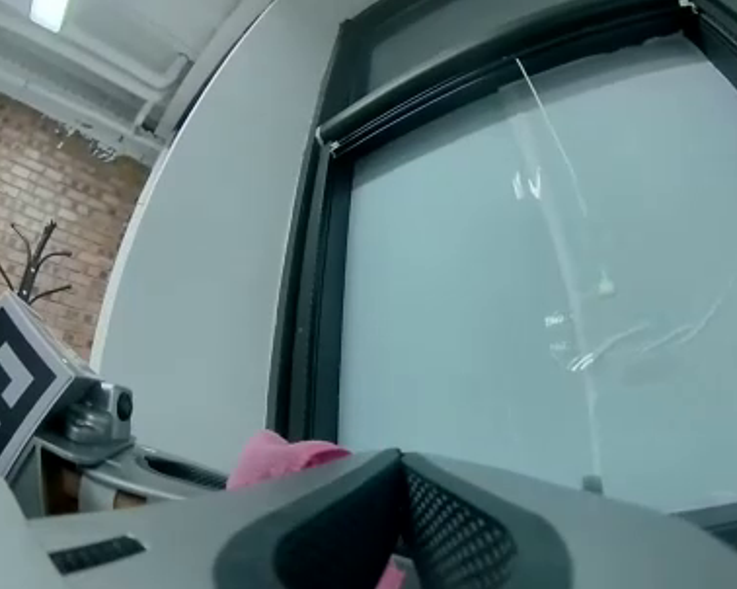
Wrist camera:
Point (426, 371) is how far from the camera? Give it in cm. Just the number.
Answer:
40.9
How far does the camera sit from the cloth at (281, 459)? Give it in cm. Just the number.
Answer:
14.3
how far is it point (153, 100) to the cloth at (281, 459)
Give it in cm. Just the number.
Answer:
217.8
Estimate the distance from the camera to point (229, 176). Give it in cm. Just the number.
Answer:
51.2
camera to point (433, 412) distance pls
Give it in cm. Just the number.
Answer:
38.3
Distance, point (426, 371) to point (593, 291)? Give it in cm. Just the number.
Answer:
24.8
